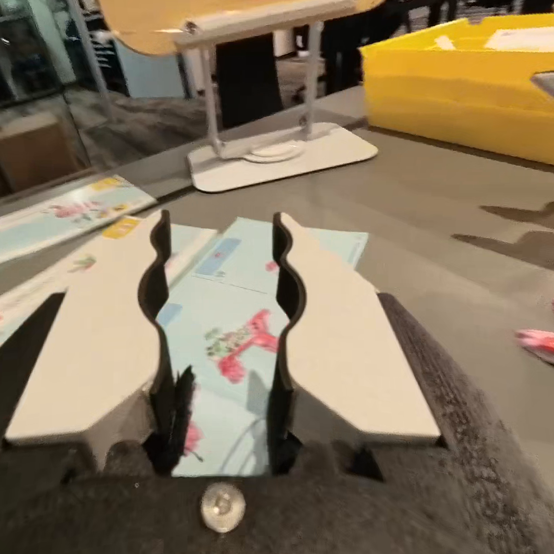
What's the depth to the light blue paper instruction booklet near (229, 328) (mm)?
252mm
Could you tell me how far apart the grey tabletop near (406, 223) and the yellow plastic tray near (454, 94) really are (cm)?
19.7cm
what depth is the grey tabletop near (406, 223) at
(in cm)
34.0cm
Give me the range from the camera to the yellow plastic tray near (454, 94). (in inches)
16.9in
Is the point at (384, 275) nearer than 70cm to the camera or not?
Yes
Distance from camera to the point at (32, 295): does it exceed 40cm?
No
